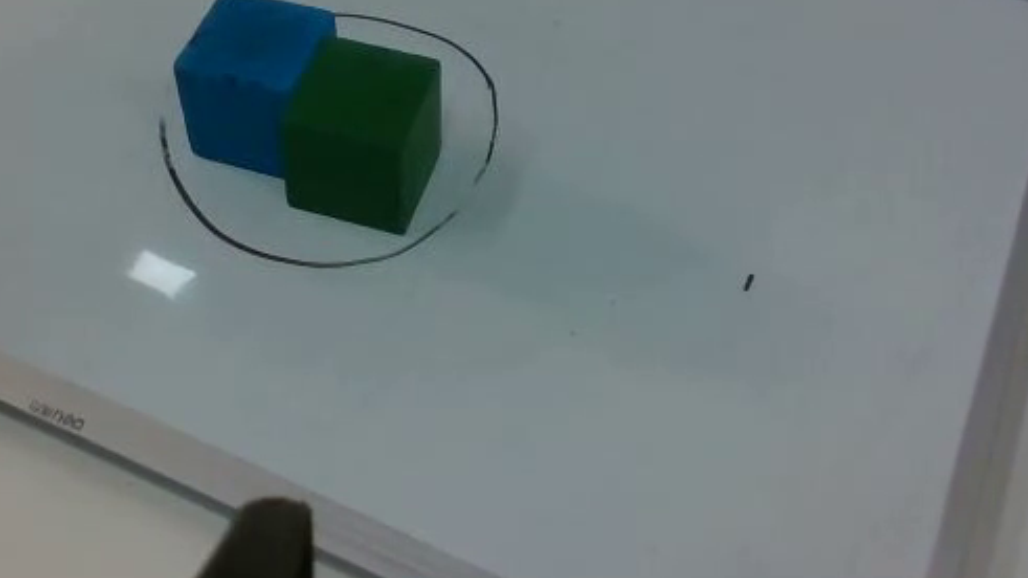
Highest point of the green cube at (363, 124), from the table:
5.6 centimetres
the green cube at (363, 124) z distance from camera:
46.6 centimetres
